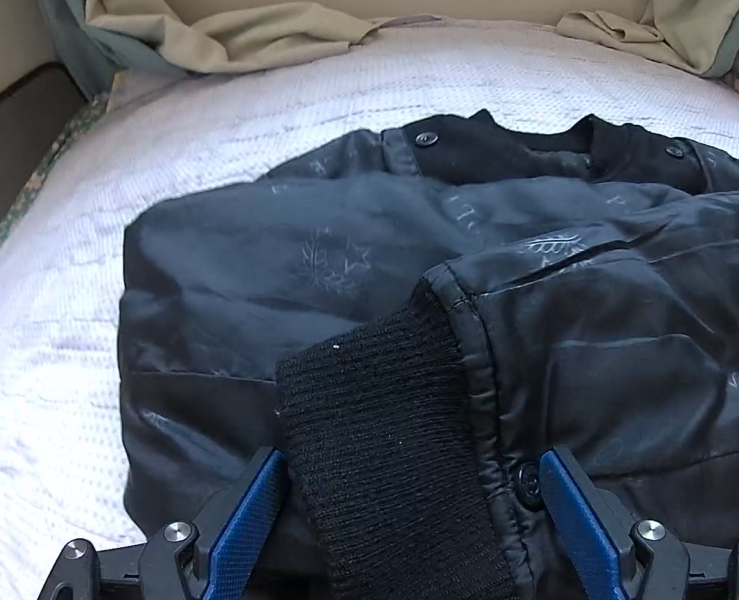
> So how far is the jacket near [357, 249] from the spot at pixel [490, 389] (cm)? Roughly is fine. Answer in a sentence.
My estimate is 8cm.
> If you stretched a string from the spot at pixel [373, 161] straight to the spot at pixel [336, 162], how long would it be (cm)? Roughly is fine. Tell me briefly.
About 2cm.
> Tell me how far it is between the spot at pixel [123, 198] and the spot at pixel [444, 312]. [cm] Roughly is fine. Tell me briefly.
Around 39cm.
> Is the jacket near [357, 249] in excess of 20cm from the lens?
No.
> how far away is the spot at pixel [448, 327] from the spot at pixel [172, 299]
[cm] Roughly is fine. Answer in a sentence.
I'd say 10cm.
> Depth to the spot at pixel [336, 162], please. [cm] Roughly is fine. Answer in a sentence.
It's roughly 23cm from the lens.
